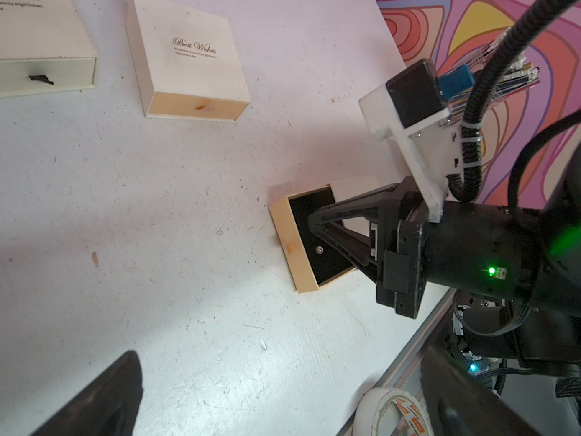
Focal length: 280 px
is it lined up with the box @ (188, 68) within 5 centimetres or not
no
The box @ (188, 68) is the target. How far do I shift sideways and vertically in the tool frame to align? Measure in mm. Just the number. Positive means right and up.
-78, 79
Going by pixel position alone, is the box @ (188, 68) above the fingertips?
yes
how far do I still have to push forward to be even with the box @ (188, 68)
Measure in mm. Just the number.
206
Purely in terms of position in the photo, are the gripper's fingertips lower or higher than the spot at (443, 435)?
higher
